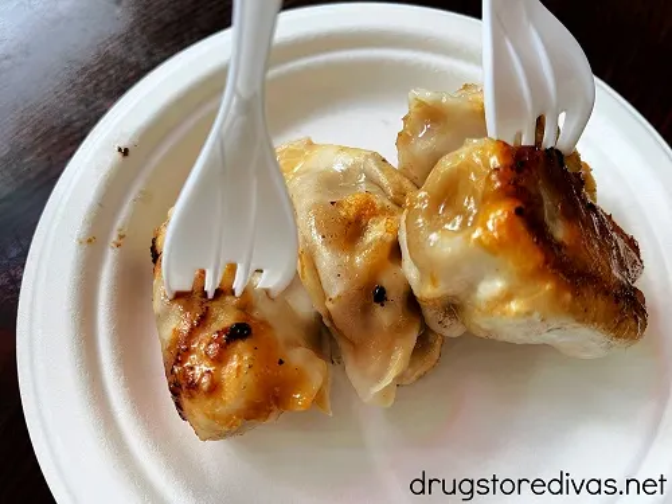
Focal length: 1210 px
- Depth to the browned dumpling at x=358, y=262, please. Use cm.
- 32.0cm
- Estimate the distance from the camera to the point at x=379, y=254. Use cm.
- 31.9cm
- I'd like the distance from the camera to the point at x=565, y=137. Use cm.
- 32.4cm
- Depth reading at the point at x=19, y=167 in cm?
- 37.0cm
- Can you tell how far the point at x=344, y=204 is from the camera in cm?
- 32.7cm
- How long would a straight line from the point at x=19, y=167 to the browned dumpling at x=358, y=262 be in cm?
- 11.8cm
